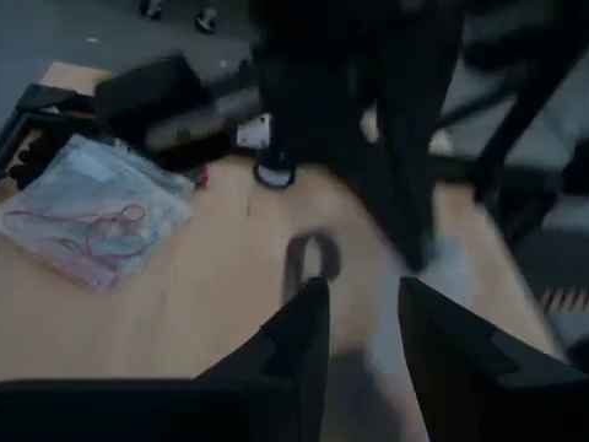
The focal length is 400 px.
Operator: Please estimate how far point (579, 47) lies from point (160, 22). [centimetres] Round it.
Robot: 249 centimeters
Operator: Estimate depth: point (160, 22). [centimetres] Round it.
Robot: 248 centimeters
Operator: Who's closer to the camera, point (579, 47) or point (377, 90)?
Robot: point (377, 90)
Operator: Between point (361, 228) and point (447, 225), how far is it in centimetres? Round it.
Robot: 16 centimeters
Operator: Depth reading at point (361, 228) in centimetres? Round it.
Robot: 58 centimeters
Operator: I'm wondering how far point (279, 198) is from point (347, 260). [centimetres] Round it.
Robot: 14 centimeters
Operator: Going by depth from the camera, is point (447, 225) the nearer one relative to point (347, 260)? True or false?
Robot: false
